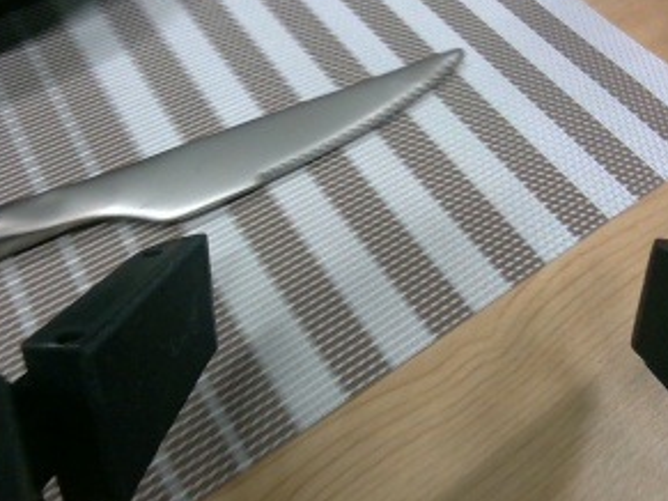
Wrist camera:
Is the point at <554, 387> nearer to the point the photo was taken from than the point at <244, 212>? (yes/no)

Yes

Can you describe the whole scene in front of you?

A silver metal knife lies on a striped brown and white woven placemat. The placemat rests on a light wood-grain surface, which shows along the lower right. Black gripper jaws come into view at the left and right edges.

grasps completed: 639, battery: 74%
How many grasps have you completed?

I have completed 639 grasps.

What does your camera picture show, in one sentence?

It shows a metal knife lying on a striped placemat on a wooden surface, with my black gripper jaws at the edges.

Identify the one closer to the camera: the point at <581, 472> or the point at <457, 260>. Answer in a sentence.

Of the point at <457, 260> and the point at <581, 472>, the one nearer the lens is the point at <581, 472>.

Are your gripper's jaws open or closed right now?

Open, with a gap between.

